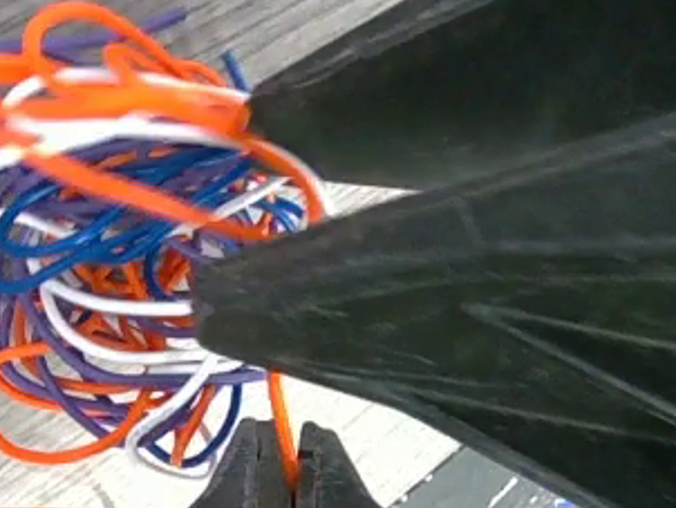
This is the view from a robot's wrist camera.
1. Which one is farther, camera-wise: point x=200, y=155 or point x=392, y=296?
Point x=200, y=155
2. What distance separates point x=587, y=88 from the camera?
104 mm
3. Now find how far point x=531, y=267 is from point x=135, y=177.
64 mm
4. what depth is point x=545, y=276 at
90 mm
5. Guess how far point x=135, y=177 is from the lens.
129 mm
